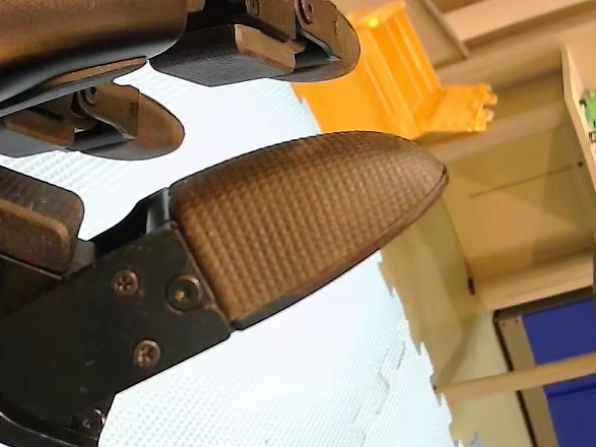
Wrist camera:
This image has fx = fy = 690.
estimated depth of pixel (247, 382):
37.4 cm
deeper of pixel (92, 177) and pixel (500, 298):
pixel (500, 298)
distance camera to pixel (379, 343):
51.5 cm
